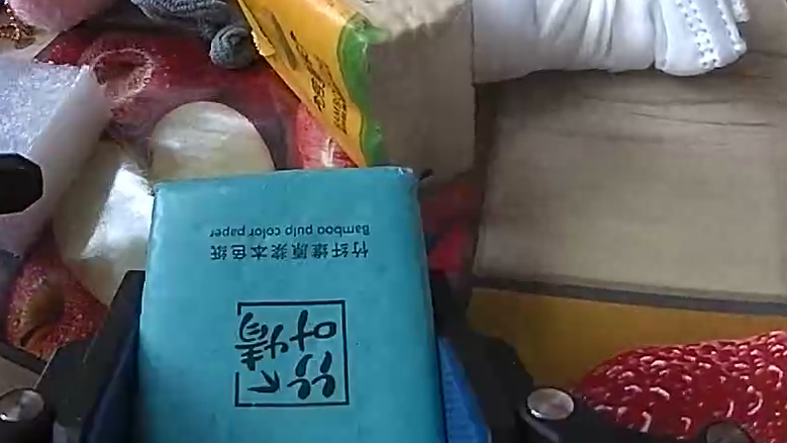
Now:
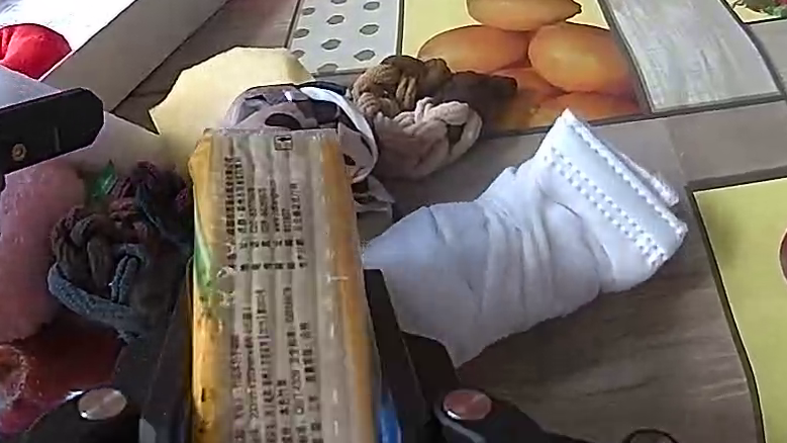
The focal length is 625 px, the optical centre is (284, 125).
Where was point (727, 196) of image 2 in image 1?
out of view
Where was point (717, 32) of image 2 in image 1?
out of view
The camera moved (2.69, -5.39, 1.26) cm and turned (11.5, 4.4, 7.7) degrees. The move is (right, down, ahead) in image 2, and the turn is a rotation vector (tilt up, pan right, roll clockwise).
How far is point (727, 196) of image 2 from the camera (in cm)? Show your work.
Match in image 1: out of view, so can't triangulate
Estimated depth ≈ 16.2 cm
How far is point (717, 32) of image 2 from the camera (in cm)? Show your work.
Match in image 1: out of view, so can't triangulate
Estimated depth ≈ 21.9 cm
